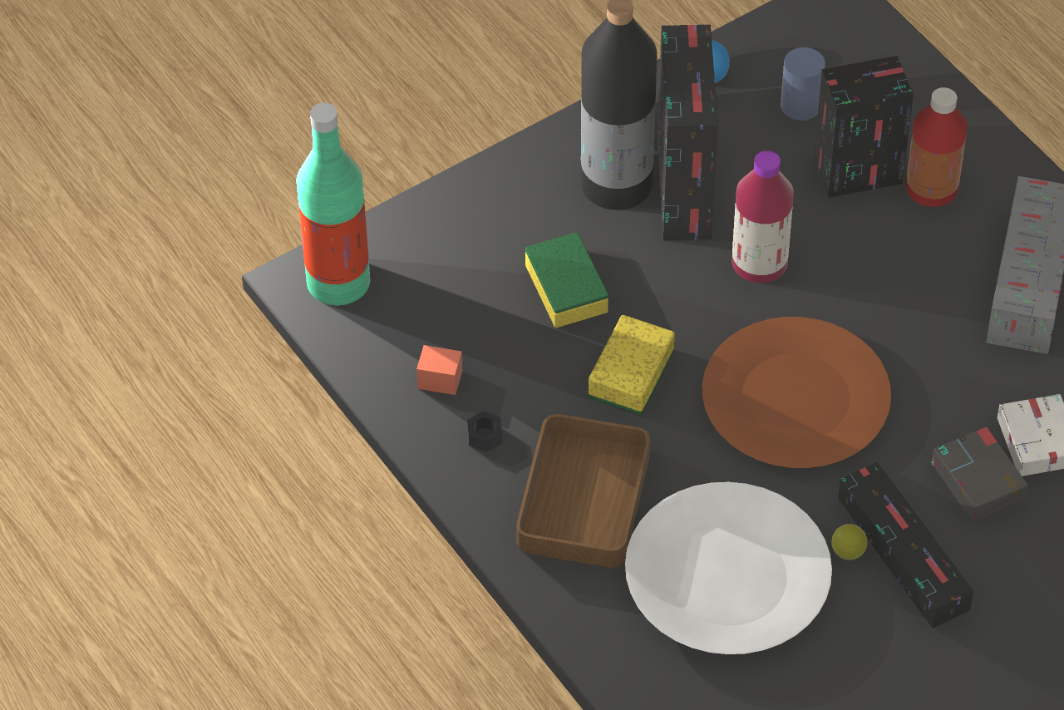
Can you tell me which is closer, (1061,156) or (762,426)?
(762,426)

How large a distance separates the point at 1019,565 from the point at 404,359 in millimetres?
753

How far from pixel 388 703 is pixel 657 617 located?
2.801ft

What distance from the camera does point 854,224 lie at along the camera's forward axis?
3942 millimetres

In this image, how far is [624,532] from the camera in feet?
12.035

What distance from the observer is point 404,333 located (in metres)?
3.846

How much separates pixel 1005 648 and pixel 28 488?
158.0 centimetres

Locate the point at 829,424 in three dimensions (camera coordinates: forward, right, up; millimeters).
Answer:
(3756, 342, -80)

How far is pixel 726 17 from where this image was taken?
509.9 cm

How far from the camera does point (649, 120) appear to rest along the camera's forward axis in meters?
3.857

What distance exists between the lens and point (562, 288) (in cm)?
384.1

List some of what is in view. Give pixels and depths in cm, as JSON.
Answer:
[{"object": "box", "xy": [1030, 268], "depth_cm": 381.0}]

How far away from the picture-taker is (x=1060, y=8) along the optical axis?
510.5 centimetres

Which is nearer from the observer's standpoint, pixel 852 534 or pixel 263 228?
pixel 852 534

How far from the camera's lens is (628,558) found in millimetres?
3623

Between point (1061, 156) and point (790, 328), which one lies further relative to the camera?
point (1061, 156)

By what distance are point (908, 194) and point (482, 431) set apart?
0.624 m

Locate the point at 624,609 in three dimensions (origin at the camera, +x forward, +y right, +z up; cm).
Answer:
(360.9, 10.3, -28.2)
